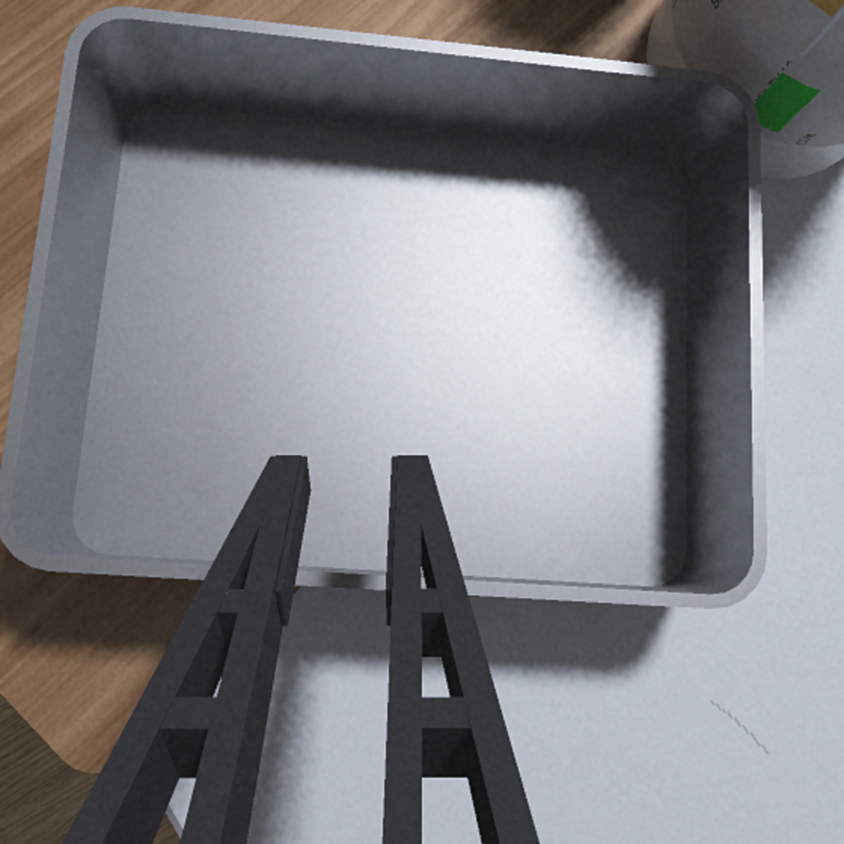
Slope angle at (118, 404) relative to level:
0 deg
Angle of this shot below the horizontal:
79 deg
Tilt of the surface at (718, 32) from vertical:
0 deg
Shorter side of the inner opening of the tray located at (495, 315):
99 millimeters
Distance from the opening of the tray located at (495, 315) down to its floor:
28 millimeters
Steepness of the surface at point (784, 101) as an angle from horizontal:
90 deg
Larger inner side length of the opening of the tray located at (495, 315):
128 millimeters
